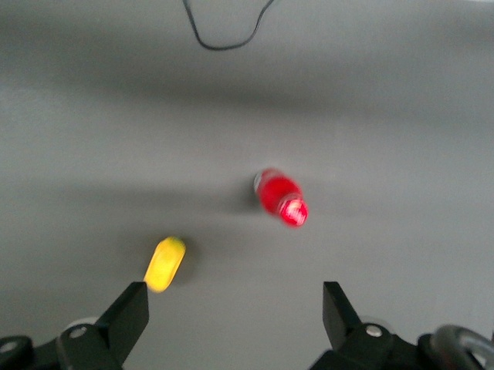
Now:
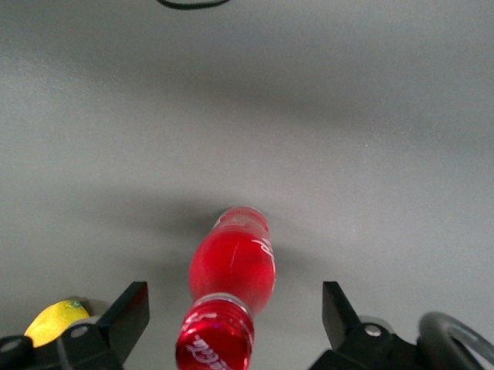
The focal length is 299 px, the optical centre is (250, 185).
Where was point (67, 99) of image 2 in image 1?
[151, 114]
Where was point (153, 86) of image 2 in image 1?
[206, 100]
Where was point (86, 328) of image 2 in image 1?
on the gripper
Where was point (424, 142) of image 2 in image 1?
[370, 118]
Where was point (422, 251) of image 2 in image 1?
[374, 183]
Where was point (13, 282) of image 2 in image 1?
[130, 233]
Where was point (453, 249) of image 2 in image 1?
[392, 179]
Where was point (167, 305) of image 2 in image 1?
[228, 234]
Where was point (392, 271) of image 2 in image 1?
[358, 197]
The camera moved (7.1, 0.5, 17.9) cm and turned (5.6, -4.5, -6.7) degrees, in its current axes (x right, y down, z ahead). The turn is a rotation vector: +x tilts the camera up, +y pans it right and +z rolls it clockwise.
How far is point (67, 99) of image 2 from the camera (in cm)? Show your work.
Match in image 1: (151, 114)
Lens distortion: small
Without the rotation = (151, 114) rotated by (-5.6, 4.5, 6.7) degrees = (185, 136)
Shift in x = 185 − 67 = 118 px
Pixels from centre = 185 − 250 = -65 px
Depth = (focal length × move right − pixels from centre × move ahead) ÷ shift = (299 × 7.1 − (-65) × 17.9) ÷ 118 = (2122.9 − (-1163.5)) ÷ 118 = 3286.4 ÷ 118 = 27.9 cm
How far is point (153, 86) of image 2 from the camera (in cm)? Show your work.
Match in image 1: (206, 100)
Lens distortion: small
Without the rotation = (206, 100) rotated by (-5.6, 4.5, 6.7) degrees = (239, 128)
Shift in x = 239 − 153 = 86 px
Pixels from centre = 239 − 250 = -11 px
Depth = (focal length × move right − pixels from centre × move ahead) ÷ shift = (299 × 7.1 − (-11) × 17.9) ÷ 86 = (2122.9 − (-196.9)) ÷ 86 = 2319.8 ÷ 86 = 27.0 cm
